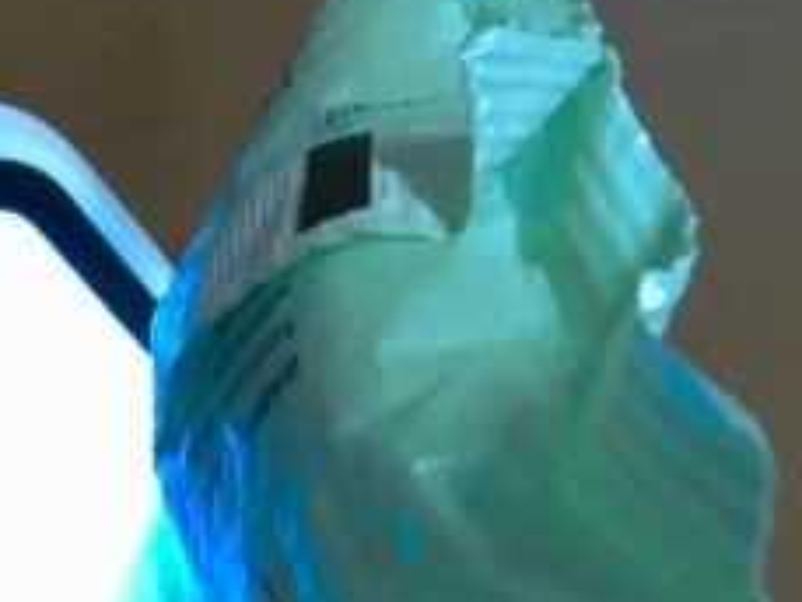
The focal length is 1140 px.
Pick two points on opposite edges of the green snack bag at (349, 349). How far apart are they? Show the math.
True size ≈ 4.1 cm
Edges: (157, 411), (691, 242)
Apparent size = √((691 - 157)² + (411 - 242)²) = 560 px
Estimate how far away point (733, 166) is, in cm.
22.9
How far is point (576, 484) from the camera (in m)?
0.07
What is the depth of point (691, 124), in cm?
22.3
